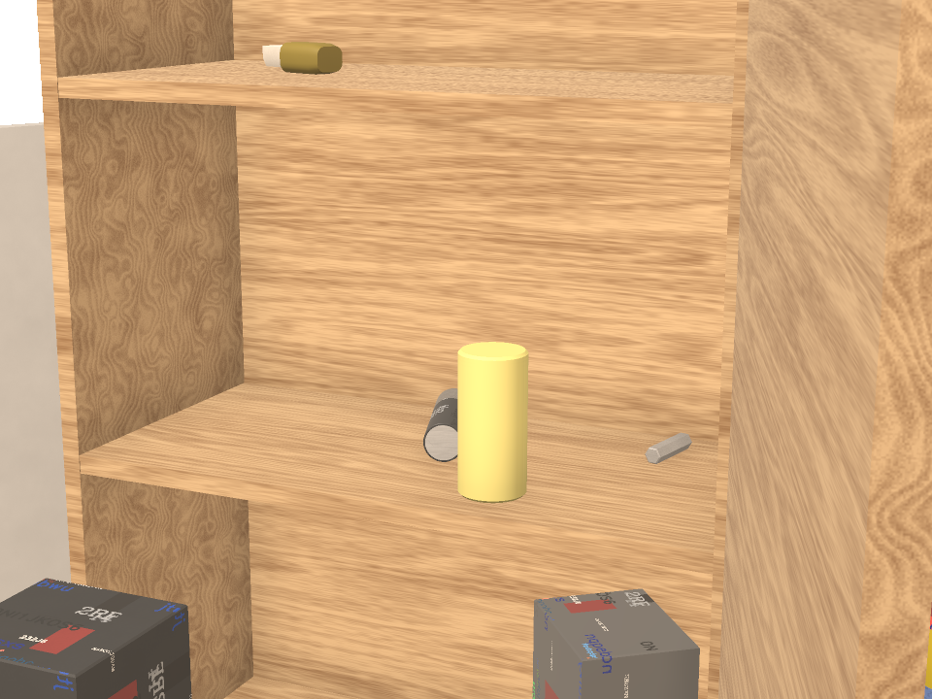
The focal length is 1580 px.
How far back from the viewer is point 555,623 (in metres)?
0.818

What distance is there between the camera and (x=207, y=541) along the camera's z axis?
0.955 m

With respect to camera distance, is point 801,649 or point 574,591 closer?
point 801,649

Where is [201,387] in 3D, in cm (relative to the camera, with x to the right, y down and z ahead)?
(-15.6, 2.3, 93.2)

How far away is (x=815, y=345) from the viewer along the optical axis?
40.8 centimetres

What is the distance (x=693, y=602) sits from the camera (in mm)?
884

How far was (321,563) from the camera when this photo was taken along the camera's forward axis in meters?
0.982

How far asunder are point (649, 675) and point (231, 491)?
0.228m

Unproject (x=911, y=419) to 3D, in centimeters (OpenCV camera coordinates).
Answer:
(8.8, 1.4, 31.5)

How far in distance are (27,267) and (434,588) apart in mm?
561

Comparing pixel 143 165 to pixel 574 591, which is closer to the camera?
pixel 143 165

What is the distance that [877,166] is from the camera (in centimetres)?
31.9

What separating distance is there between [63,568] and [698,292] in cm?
77.7

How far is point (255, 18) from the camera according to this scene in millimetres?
918

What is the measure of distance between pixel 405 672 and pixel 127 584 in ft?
0.618

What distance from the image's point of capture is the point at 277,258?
0.947m

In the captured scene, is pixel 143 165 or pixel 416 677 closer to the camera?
pixel 143 165

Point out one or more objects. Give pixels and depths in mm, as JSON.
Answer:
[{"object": "cylinder", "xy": [492, 421], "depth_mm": 749}, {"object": "plug", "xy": [304, 57], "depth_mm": 806}]
